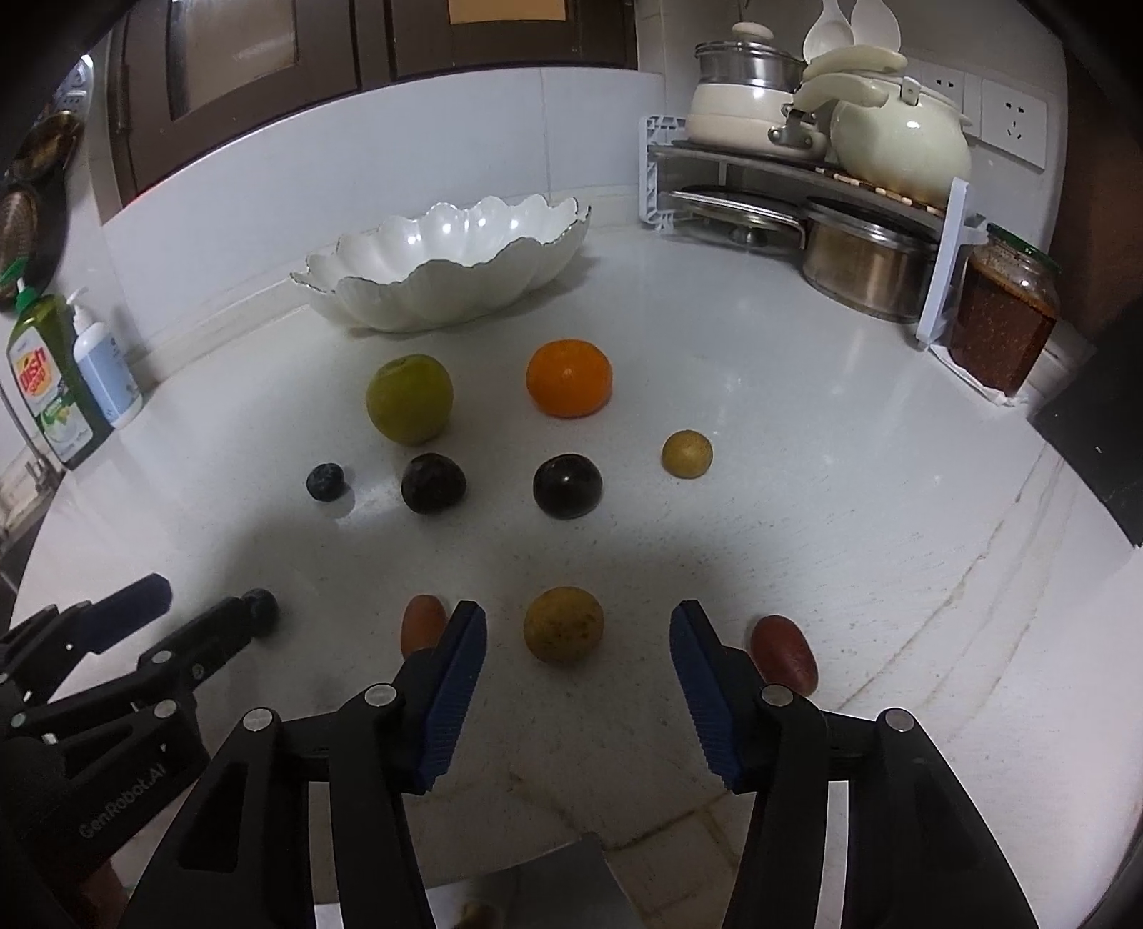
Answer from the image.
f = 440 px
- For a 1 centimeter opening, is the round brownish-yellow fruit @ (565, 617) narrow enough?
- no
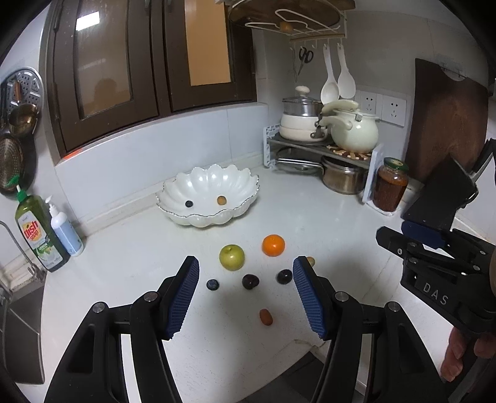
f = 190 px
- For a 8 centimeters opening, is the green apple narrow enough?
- yes
